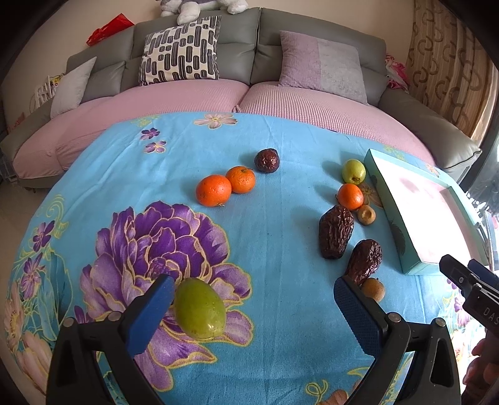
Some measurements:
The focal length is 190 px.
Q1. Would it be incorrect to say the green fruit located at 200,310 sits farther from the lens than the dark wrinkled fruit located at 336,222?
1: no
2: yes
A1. 2

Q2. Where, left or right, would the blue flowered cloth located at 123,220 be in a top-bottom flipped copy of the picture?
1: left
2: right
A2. 1

